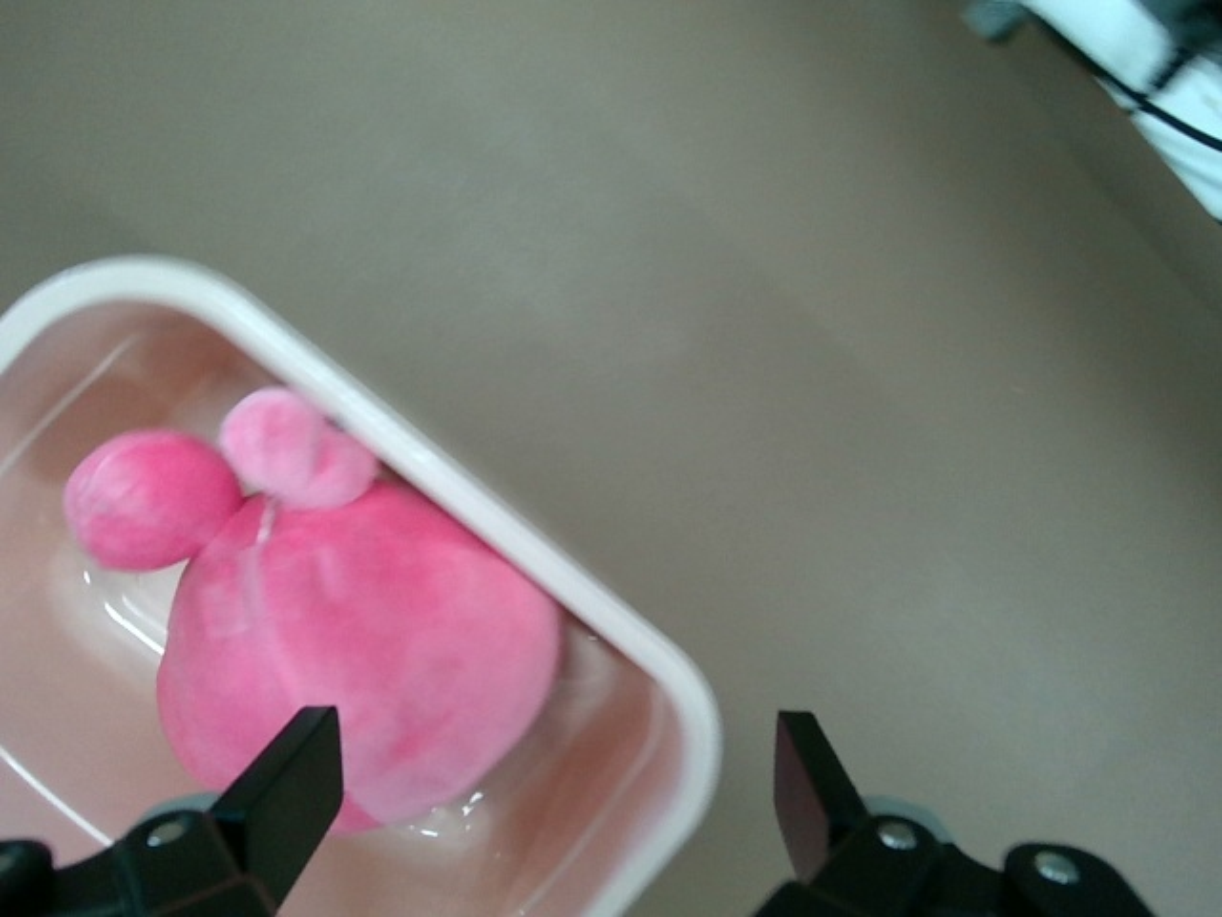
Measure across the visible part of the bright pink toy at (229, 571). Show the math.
Physical span ≈ 20.3 cm
Edge pixels: (88, 458), (481, 774)
Apparent span = √((481 − 88)² + (774 − 458)²) = 504 px
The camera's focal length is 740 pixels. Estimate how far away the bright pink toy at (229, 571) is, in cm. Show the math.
Depth = focal length × physical span ÷ apparent span = 740 × 20.3 ÷ 504 = 29.8 cm
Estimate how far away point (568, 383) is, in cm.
43.4
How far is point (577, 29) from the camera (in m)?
0.420
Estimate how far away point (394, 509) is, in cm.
30.4
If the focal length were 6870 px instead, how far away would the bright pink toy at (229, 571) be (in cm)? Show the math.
Depth = focal length × physical span ÷ apparent span = 6870 × 20.3 ÷ 504 = 276.7 cm
